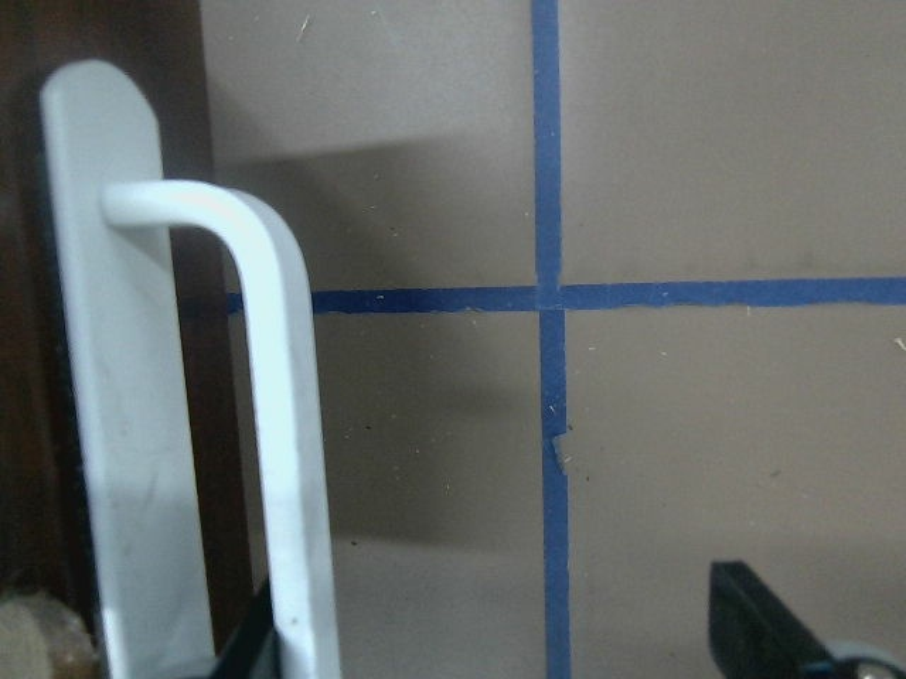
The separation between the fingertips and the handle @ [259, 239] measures 9.8 centimetres.
